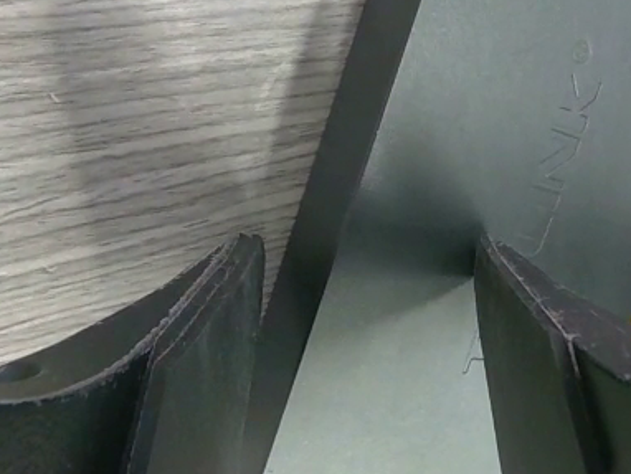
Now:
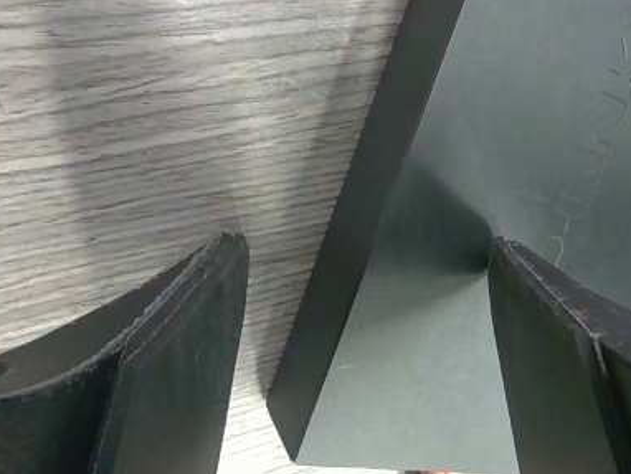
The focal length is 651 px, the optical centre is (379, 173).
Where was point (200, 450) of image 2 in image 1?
on the gripper
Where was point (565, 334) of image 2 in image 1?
on the gripper
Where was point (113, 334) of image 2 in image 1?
on the gripper
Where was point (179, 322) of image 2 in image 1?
on the gripper
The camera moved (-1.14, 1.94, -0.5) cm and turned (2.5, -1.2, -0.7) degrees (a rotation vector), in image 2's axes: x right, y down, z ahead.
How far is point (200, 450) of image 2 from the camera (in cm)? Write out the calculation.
Match in image 1: it moves with the camera, so can't triangulate
Depth by eye: about 11.3 cm
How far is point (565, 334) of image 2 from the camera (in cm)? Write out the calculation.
Match in image 1: it moves with the camera, so can't triangulate
Depth by eye: about 9.1 cm
